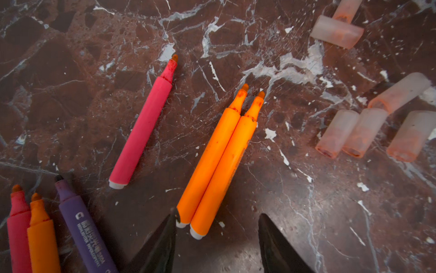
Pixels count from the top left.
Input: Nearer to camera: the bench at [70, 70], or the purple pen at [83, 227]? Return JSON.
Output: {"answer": "purple pen"}
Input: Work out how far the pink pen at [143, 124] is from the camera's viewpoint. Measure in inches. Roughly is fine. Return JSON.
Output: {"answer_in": 5}
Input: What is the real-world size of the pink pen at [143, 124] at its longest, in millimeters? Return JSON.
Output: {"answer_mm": 123}
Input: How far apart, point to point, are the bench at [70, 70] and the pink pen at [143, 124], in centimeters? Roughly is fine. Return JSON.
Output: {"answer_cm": 11}
